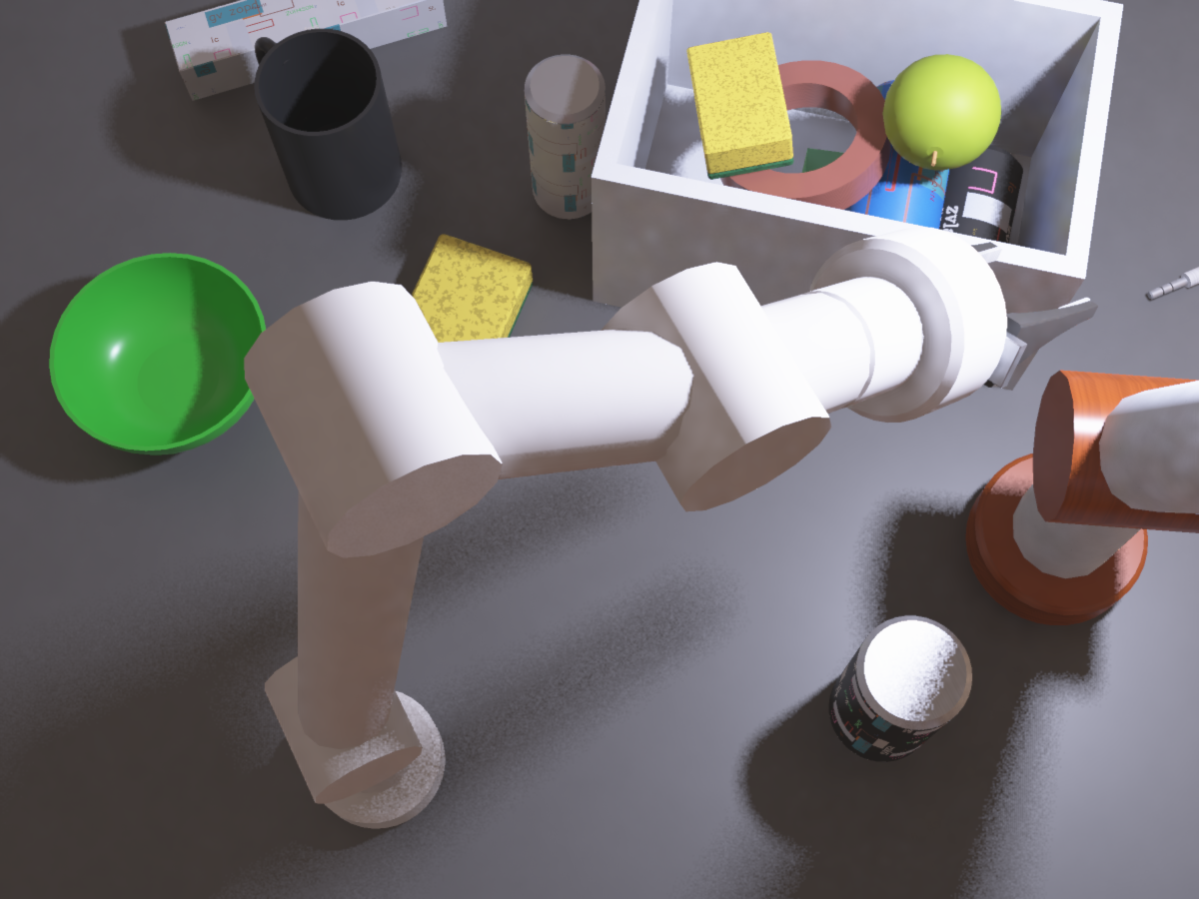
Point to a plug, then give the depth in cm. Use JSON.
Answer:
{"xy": [1183, 281], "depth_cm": 107.7}

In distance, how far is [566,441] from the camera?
516 mm

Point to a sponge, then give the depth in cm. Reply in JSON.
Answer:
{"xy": [740, 106], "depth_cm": 96.9}

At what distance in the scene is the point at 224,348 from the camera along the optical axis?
106.4cm

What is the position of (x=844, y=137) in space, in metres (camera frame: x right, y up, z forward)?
(0.182, 0.231, 1.126)

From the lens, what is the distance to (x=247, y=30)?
1118mm

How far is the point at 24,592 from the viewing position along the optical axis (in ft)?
3.305

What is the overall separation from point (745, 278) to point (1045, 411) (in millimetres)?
222

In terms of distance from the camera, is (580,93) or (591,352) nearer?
(591,352)

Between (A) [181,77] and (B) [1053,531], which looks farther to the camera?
(A) [181,77]

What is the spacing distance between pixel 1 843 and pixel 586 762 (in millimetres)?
369

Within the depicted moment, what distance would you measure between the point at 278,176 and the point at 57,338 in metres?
0.207

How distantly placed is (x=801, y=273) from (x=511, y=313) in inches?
8.11

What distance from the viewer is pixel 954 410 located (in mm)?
1052

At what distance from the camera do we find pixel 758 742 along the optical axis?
3.188 feet

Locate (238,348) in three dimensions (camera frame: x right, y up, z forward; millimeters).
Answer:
(-251, 71, 1058)

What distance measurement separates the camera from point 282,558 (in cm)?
101.5

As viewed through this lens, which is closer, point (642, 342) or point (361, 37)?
point (642, 342)

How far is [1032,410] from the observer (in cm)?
105.2
